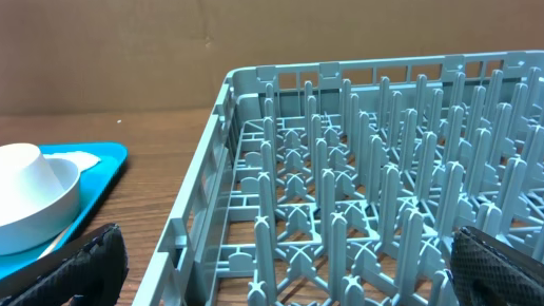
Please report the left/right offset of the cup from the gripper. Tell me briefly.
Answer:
Probably 26.3 centimetres left.
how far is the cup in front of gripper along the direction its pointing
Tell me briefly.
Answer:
Close to 19.6 centimetres.
